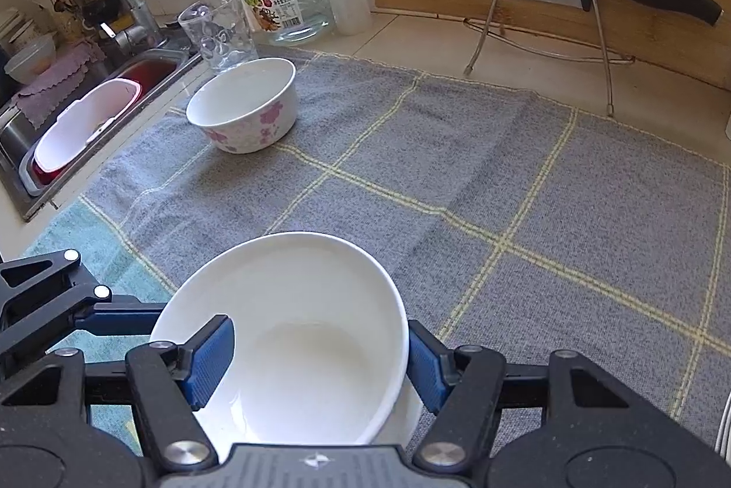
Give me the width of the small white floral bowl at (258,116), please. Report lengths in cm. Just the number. 8.8
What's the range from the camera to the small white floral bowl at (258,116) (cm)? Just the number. 35.9
